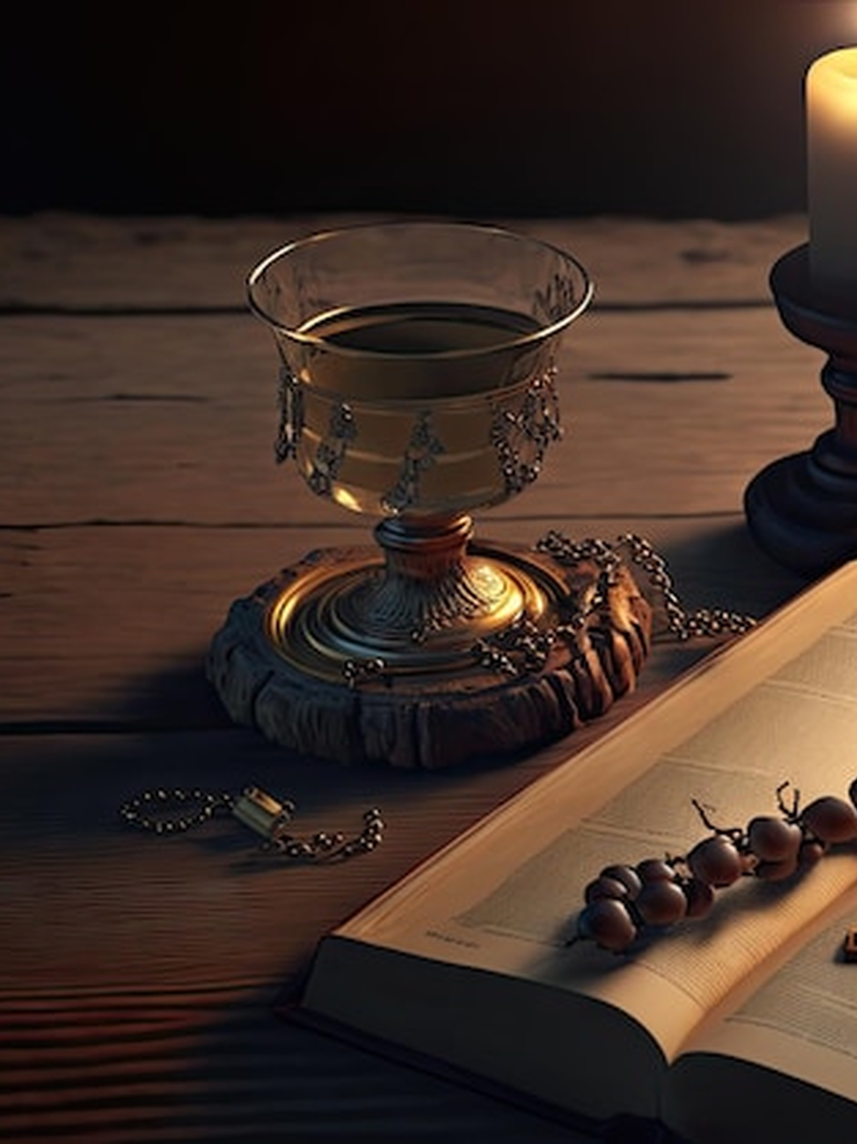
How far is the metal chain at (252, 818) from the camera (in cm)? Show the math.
Opposite edges: (133, 797), (381, 843)
Physical size ≈ 7.5 cm
Size in the image = sqrt((381 - 133)^2 + (843 - 797)^2) = 252 px
Focal length ≈ 4080 px
Depth = focal length * physical size / size in the image = 4080 * 7.5 / 252 = 121.4 cm
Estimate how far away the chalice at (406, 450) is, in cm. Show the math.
Opposite edges: (427, 224), (427, 769)
Physical size ≈ 16.7 cm
Size in the image = 769 - 224 = 545 px
Depth = focal length * physical size / size in the image = 4080 * 16.7 / 545 = 125.0 cm
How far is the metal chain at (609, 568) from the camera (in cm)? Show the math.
Opposite edges: (486, 667), (755, 618)
Physical size ≈ 8.8 cm
Size in the image = sqrt((755 - 486)^2 + (667 - 618)^2) = 273 px
Depth = focal length * physical size / size in the image = 4080 * 8.8 / 273 = 131.5 cm
